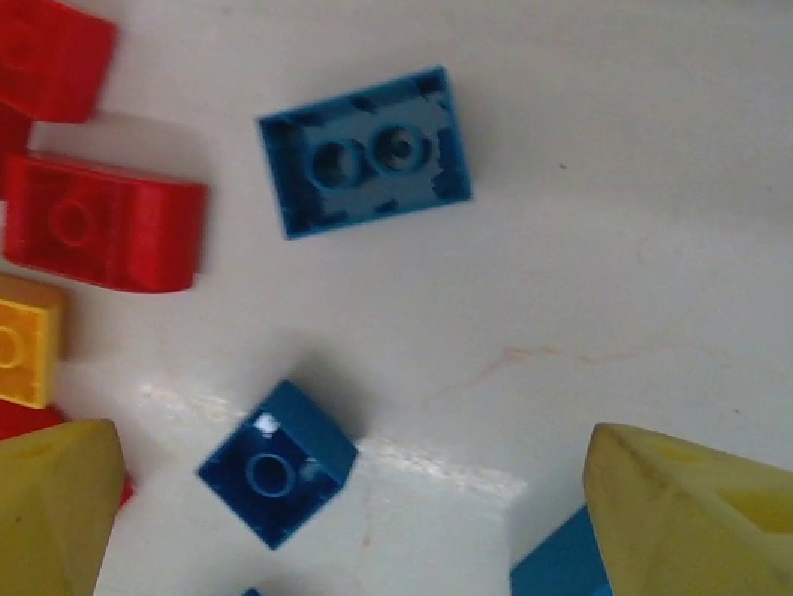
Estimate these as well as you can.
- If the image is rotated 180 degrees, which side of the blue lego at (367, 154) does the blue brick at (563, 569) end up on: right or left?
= left
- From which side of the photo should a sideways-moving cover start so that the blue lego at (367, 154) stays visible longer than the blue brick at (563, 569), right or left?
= right
